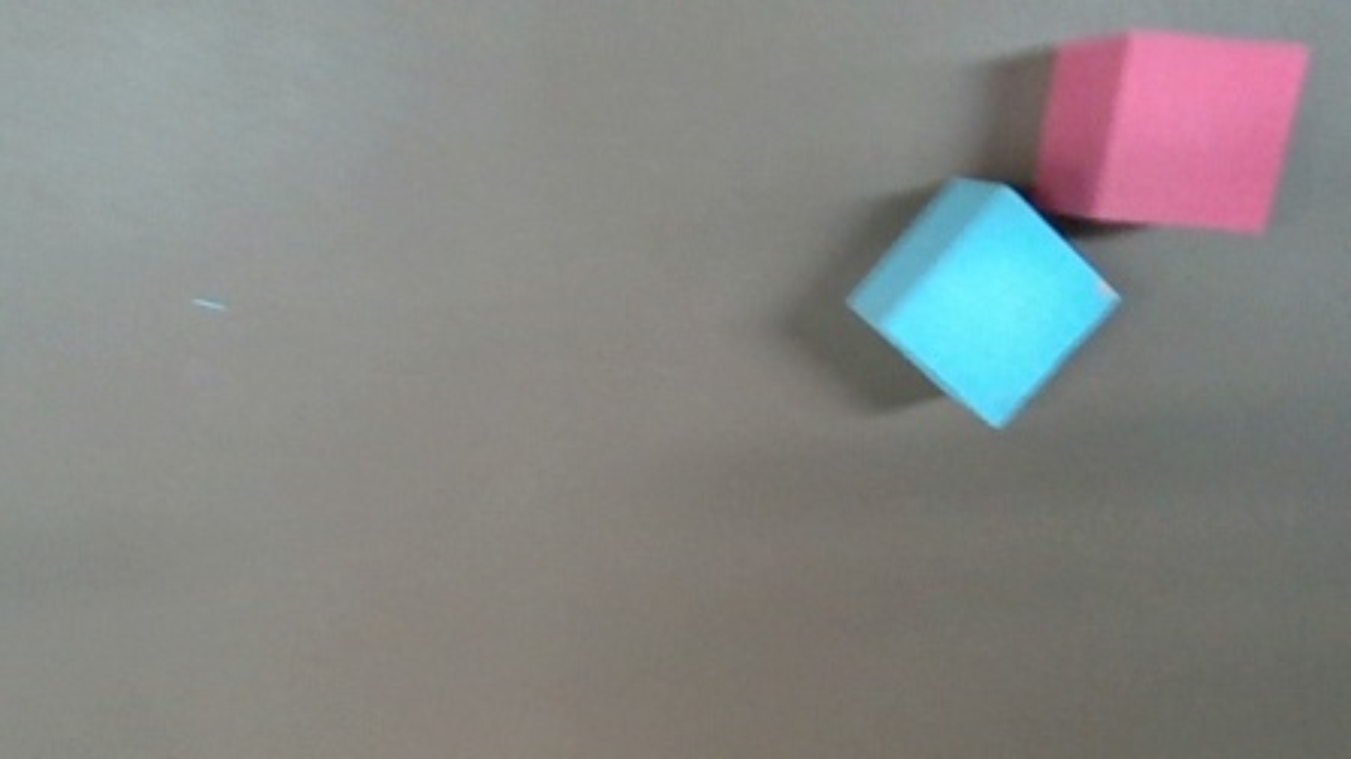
> I need the image direction: is the light blue matte cube seen at (x=983, y=297) up or down from the bright pink block seen at (x=1165, y=131) in this shot?
[A] up
[B] down
B
> Is the measured width of the bright pink block seen at (x=1165, y=131) above 0.05 meters?
[A] Yes
[B] No
A
> Looking at the gripper camera image, is the light blue matte cube seen at (x=983, y=297) narrower than 0.12 meters?
[A] Yes
[B] No
A
